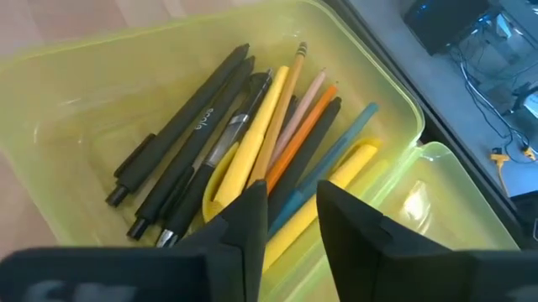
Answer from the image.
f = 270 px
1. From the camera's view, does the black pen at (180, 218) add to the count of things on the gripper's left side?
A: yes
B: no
A: yes
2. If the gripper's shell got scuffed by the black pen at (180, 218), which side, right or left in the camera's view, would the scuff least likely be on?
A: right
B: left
A: right
